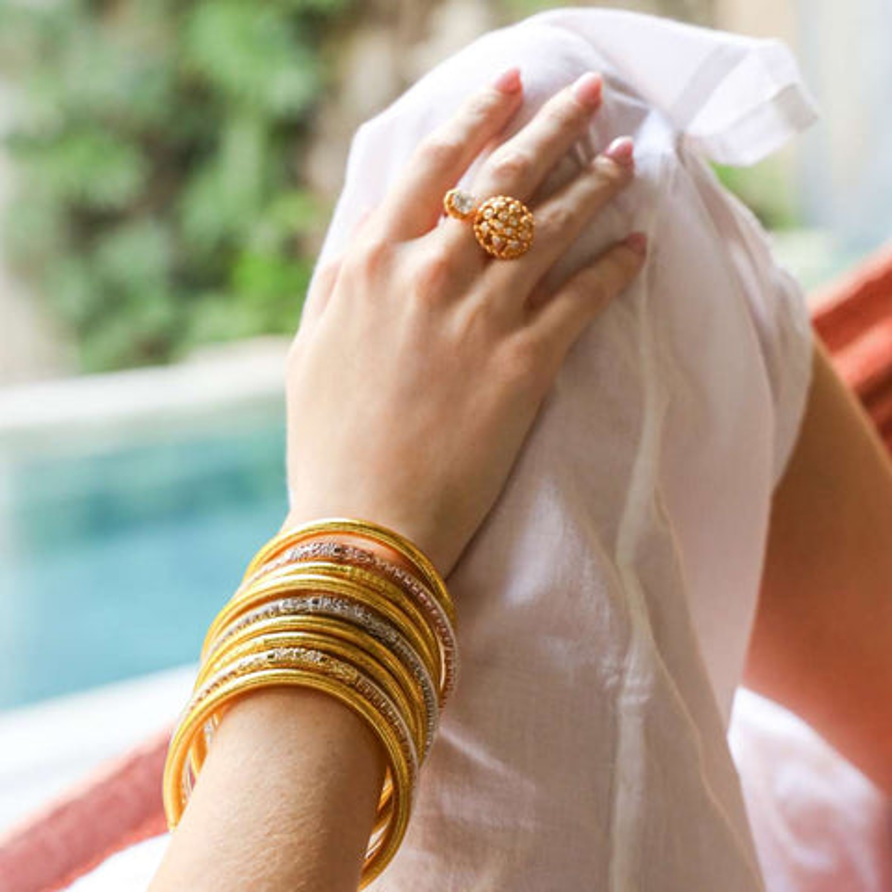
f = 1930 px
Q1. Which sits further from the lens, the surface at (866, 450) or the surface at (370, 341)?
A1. the surface at (866, 450)

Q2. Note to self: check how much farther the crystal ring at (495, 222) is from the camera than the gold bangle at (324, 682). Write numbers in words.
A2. ten centimetres

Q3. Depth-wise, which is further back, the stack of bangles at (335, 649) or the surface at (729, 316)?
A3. the surface at (729, 316)

